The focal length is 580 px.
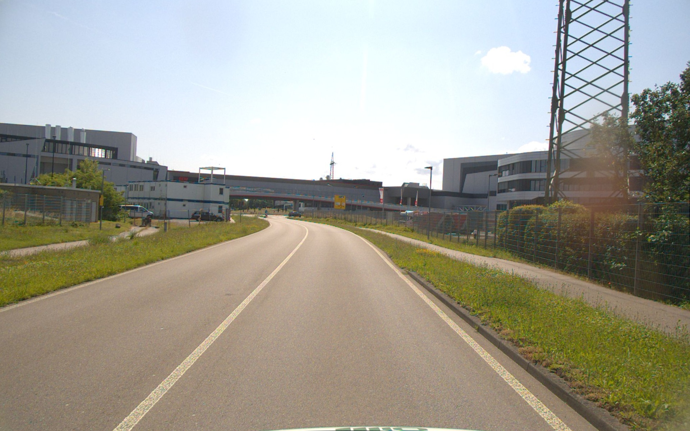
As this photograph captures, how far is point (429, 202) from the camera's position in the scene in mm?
41880

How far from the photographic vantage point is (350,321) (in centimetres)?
830

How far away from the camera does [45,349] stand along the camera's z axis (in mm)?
6360

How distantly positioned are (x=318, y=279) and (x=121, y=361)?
25.0 ft

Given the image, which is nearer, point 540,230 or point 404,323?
point 404,323

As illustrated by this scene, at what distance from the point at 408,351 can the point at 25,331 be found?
4832 millimetres

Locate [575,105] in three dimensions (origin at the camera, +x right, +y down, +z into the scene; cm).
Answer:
(1251, -562, 3225)

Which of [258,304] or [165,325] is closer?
[165,325]

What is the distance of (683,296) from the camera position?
12.3 metres

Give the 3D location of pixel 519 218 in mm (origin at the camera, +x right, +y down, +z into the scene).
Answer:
(6790, 246, 23399)

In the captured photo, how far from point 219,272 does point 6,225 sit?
30479 mm

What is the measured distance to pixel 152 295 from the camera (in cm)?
1043

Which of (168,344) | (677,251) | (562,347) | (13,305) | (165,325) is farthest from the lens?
(677,251)

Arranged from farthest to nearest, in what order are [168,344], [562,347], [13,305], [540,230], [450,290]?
[540,230] → [450,290] → [13,305] → [168,344] → [562,347]

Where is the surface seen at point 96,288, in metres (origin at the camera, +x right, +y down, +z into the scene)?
(-4.89, 1.41, 11.17)

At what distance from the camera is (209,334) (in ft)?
24.1

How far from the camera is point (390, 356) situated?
6.33 meters

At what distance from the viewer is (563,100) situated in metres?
32.6

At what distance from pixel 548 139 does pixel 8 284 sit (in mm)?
25588

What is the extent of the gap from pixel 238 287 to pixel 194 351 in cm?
551

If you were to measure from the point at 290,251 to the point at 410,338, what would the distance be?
51.2ft

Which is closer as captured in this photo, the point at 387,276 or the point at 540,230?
the point at 387,276

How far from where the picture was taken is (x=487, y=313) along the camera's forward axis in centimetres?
822
